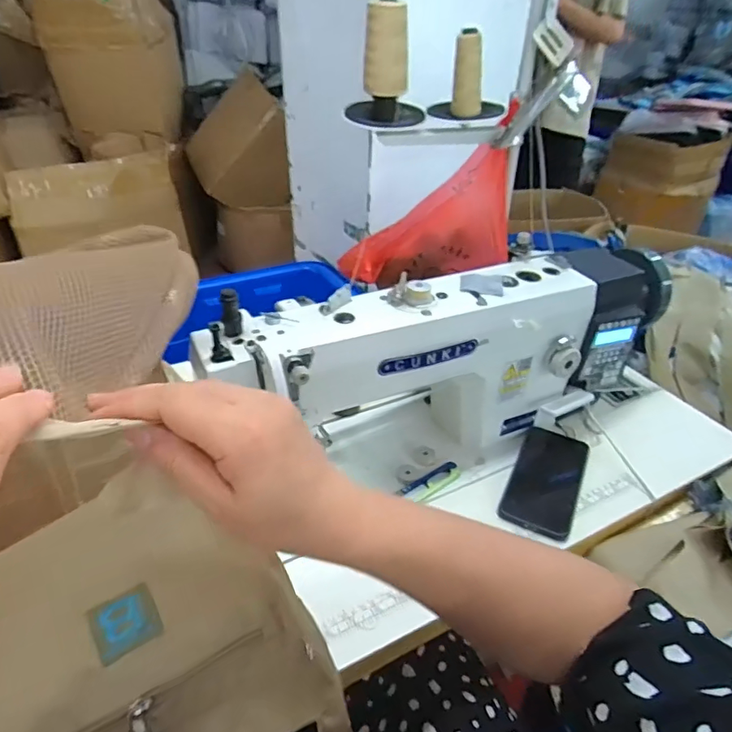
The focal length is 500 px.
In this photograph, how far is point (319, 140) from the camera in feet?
4.284

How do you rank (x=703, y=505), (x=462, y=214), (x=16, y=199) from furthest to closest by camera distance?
(x=16, y=199) → (x=462, y=214) → (x=703, y=505)

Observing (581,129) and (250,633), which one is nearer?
(250,633)

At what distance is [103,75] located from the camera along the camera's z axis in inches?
87.58

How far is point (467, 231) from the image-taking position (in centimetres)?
88.1

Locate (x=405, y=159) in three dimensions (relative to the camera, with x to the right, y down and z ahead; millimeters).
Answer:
(87, -445, 1092)

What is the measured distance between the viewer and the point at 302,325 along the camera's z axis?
477 mm

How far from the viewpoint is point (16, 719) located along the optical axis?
280 mm

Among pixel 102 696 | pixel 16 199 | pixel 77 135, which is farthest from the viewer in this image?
pixel 77 135

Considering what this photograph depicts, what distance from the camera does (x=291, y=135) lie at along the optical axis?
4.627 ft

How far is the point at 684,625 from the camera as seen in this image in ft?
0.930

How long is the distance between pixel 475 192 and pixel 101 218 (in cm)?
165.7

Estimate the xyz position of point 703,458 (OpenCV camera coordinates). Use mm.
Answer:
(518, 142, 756)

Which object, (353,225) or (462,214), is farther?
(353,225)

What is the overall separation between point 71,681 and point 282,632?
0.122 m

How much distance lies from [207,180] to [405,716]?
2481mm

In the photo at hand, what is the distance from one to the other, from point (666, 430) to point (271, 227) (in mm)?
2110

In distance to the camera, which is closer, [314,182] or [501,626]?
[501,626]

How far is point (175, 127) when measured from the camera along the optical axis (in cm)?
255.6

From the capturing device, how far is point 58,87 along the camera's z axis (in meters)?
2.237

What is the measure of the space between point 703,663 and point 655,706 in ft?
0.132

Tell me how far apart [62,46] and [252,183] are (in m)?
0.882

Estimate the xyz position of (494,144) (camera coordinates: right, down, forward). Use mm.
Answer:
(207, -356, 810)
